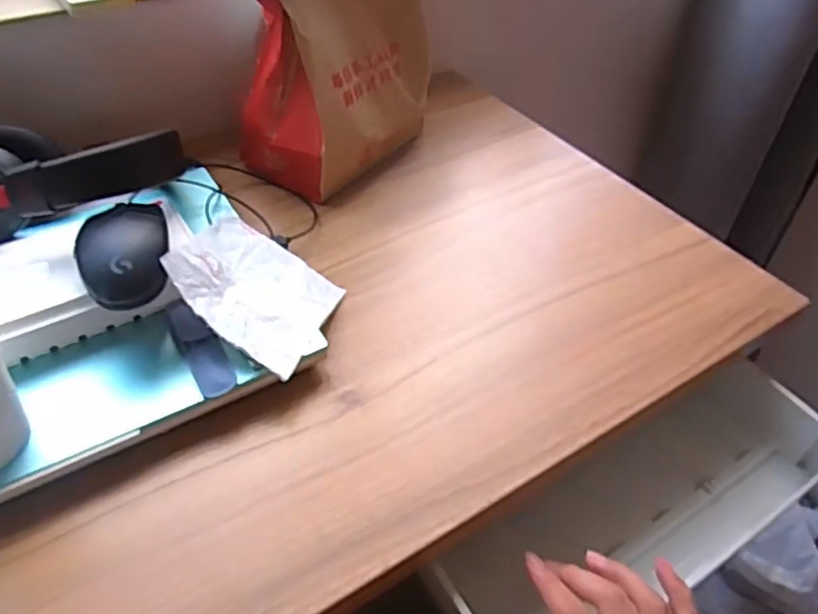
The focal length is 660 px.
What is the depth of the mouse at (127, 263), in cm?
45.8
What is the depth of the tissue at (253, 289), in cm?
49.0
